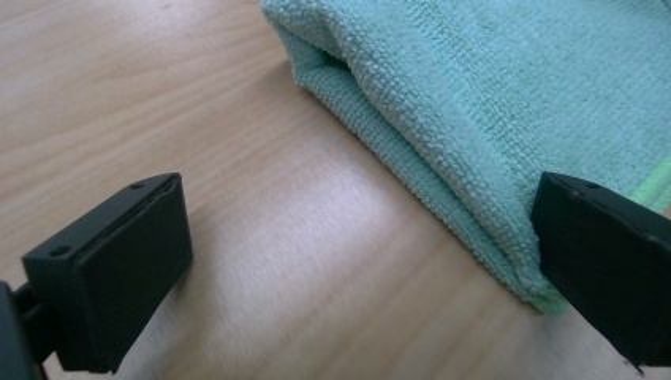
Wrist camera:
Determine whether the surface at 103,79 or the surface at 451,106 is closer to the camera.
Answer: the surface at 451,106
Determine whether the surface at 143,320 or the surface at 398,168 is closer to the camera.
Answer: the surface at 143,320
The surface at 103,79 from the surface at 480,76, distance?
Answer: 0.123 meters
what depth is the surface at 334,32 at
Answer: 0.087 meters
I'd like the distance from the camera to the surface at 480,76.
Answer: 0.098 meters
